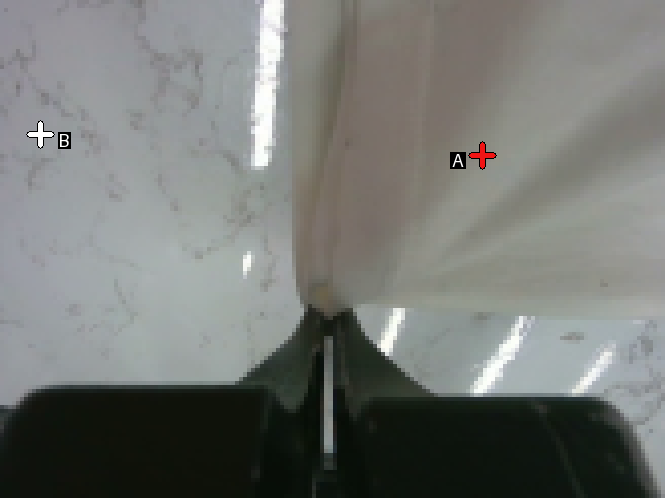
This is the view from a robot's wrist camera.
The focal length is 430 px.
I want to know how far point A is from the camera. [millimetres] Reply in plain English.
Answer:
The camera is separated from point A by 148 mm.
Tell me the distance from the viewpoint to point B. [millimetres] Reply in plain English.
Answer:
The depth at point B is 153 mm.
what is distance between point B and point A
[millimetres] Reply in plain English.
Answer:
The vector from point B to point A has a length of 156 mm.
